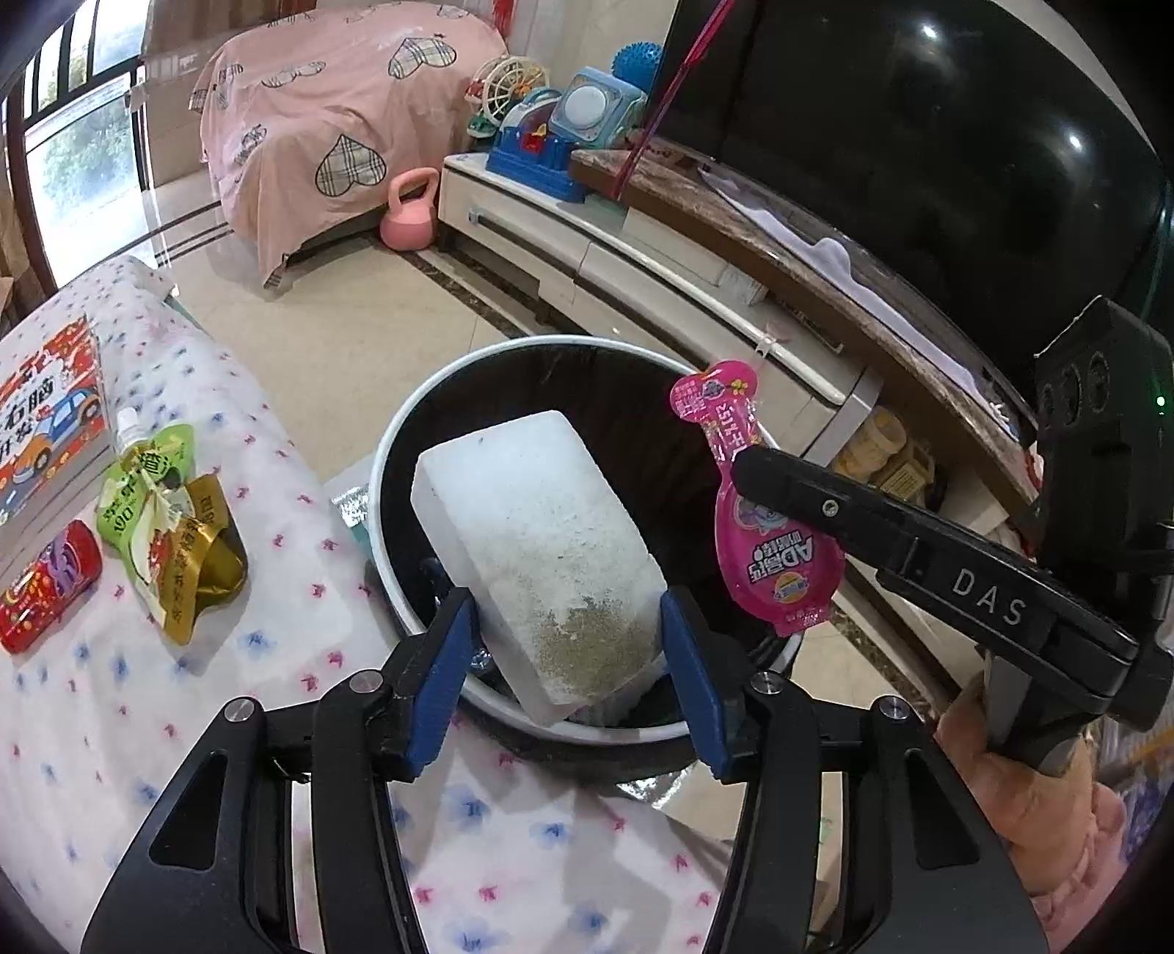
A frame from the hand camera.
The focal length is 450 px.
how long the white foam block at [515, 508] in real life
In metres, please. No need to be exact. 0.08 metres
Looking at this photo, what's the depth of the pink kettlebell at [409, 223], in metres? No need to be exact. 1.12 metres
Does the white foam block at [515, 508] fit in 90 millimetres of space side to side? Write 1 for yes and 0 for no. 1
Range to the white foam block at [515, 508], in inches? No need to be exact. 4 inches
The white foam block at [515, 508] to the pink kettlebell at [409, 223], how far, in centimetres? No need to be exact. 134 centimetres
